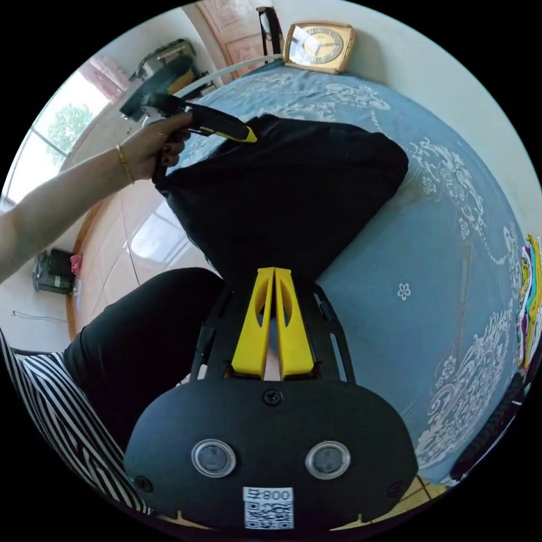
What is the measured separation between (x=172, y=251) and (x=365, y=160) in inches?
57.29

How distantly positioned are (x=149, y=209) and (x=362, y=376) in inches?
83.40

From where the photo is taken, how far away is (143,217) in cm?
137.0

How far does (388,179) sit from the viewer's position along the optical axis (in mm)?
215

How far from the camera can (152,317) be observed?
0.19 m

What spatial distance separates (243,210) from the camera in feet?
0.78

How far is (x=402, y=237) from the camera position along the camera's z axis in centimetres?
21.3

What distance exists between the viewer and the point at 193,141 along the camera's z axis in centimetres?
36.3

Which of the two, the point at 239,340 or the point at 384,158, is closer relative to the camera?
the point at 239,340

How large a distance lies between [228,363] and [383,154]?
1.247 feet

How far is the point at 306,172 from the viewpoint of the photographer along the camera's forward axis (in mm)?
238

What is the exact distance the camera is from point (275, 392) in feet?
0.15

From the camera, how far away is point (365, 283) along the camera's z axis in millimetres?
208

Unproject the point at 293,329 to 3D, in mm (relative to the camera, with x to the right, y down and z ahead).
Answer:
(11, 28, 76)

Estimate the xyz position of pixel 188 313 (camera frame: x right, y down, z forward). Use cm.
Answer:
(-12.9, 5.9, 21.9)

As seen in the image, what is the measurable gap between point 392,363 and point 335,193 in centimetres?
28.5

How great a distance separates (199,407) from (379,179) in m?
0.36

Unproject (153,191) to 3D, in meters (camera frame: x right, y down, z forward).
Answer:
(-1.427, -0.989, 1.414)

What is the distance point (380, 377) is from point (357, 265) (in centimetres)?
17.6

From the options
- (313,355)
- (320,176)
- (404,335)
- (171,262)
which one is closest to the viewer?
(313,355)

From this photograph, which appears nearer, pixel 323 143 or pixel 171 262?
pixel 323 143

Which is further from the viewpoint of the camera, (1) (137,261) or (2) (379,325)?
(1) (137,261)

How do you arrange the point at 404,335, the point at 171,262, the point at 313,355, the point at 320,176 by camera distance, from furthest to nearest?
the point at 171,262 → the point at 320,176 → the point at 404,335 → the point at 313,355
